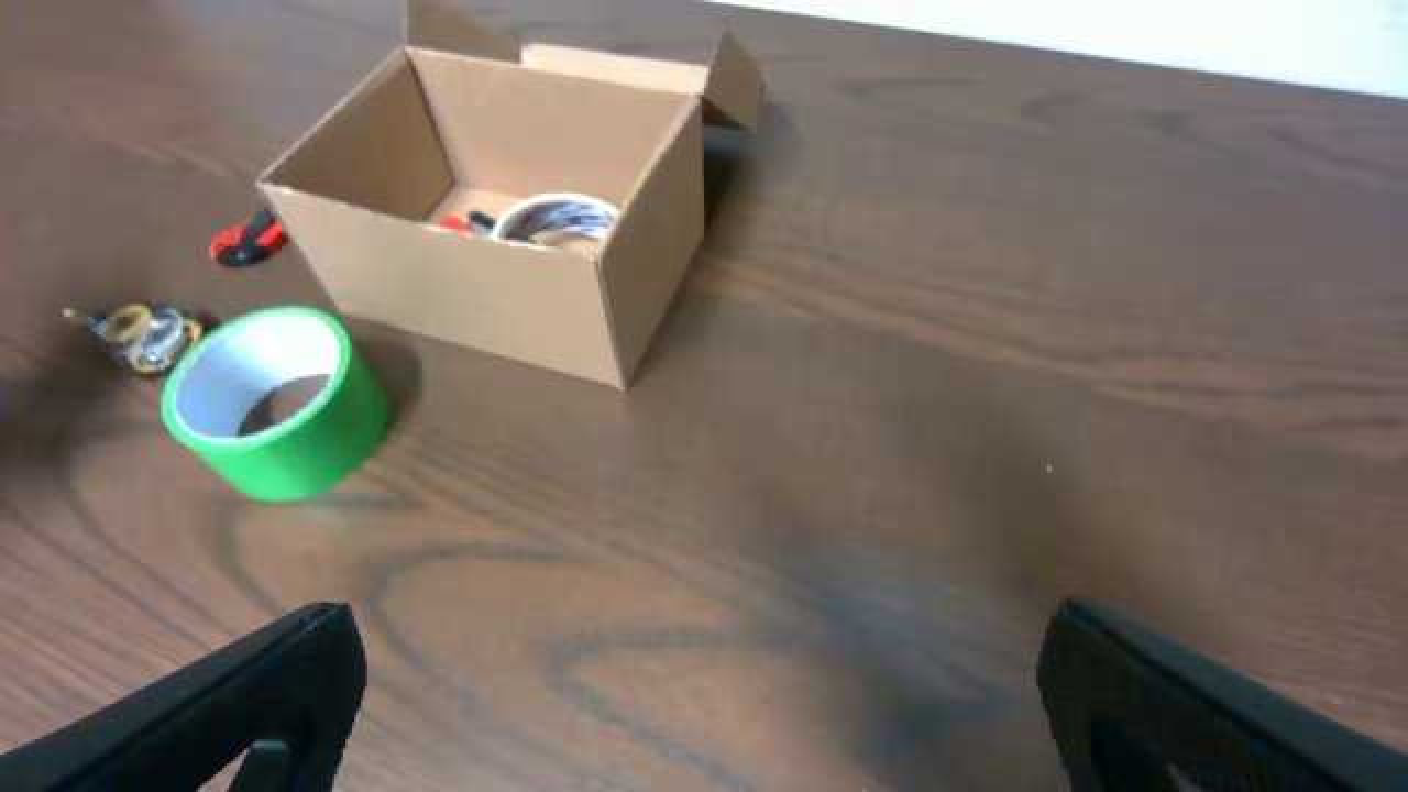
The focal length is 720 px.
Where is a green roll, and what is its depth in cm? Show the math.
Location: (280, 344)
Edge pixels: (218, 327), (334, 482)
Apparent size = √((334 − 218)² + (482 − 327)²) = 194 px
True size ≈ 10.0 cm
Distance = focal length × true size / apparent size = 720 × 10.0 / 194 = 37.1 cm
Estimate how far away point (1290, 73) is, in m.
0.541
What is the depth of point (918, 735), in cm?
28.4
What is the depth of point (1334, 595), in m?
0.311
